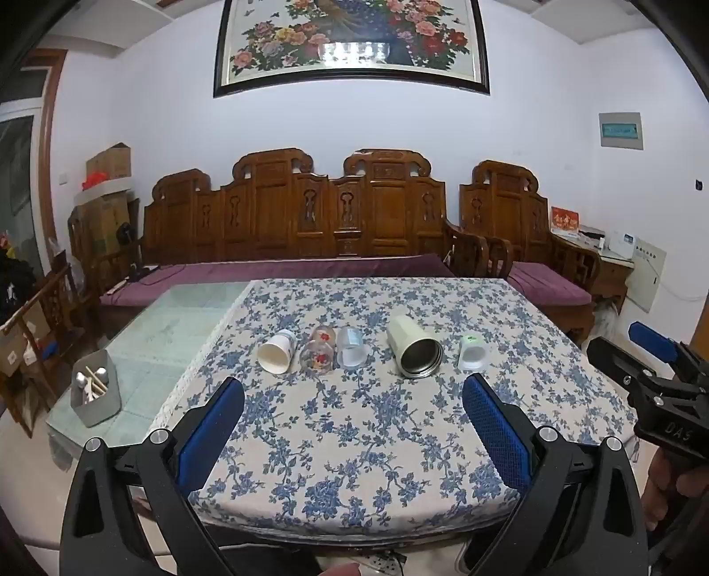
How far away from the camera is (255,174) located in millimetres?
1488

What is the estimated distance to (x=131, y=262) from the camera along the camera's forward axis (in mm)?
1427

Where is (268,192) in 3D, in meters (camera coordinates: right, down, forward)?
(-0.527, -0.669, 1.520)

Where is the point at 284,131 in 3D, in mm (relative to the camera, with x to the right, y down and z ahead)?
(-432, -1047, 1411)

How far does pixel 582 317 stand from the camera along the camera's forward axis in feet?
3.619

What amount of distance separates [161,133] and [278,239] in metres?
1.319

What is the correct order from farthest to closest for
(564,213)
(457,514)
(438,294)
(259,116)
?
(564,213)
(259,116)
(438,294)
(457,514)

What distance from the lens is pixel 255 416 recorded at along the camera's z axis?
0.424 meters

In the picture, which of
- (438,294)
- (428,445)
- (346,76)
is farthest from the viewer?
(346,76)

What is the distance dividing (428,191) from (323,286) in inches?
40.12

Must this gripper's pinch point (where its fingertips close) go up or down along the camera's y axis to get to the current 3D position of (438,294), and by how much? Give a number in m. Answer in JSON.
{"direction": "up", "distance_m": 0.055}

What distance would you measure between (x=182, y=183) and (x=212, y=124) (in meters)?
0.460

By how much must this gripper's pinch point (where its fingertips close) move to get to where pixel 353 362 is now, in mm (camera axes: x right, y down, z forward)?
(-2, 92, 423)

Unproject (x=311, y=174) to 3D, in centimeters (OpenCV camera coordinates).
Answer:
(-25.8, -75.9, 150.0)

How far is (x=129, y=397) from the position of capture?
0.419 m

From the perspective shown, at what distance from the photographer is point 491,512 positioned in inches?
10.80

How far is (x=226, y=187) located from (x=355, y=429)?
1.667m

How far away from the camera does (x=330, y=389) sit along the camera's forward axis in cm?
49.3

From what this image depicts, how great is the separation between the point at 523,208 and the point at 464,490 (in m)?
1.794

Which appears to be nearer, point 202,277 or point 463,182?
point 202,277

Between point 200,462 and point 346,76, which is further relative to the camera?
point 346,76

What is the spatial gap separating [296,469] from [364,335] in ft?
1.236

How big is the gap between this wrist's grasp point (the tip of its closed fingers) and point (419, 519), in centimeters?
30.5

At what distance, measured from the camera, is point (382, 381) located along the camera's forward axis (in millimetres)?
509

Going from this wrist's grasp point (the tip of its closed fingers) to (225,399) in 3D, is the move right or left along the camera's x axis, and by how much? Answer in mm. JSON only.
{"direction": "left", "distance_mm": 48}

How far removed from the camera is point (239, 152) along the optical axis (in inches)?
57.17

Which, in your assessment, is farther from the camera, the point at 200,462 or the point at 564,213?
the point at 564,213
